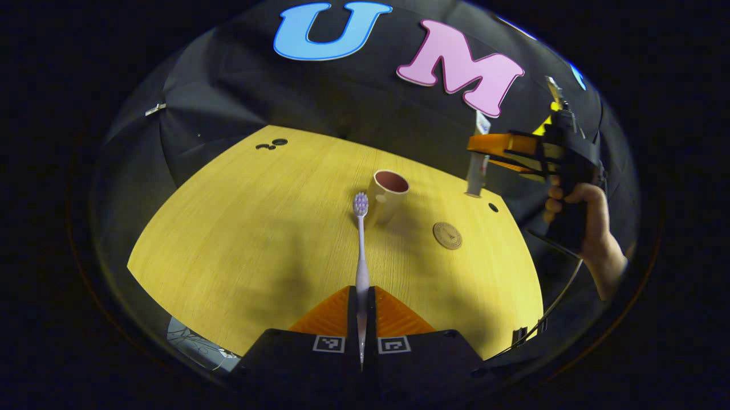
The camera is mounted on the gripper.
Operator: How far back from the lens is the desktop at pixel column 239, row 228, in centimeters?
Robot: 27.6 centimeters
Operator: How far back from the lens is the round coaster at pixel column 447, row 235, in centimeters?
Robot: 41.4 centimeters
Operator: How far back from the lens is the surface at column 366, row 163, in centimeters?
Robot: 55.0 centimeters
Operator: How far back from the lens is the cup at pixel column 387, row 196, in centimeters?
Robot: 32.6 centimeters
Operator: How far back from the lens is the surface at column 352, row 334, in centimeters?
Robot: 7.0 centimeters
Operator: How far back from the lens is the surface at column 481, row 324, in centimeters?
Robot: 24.9 centimeters
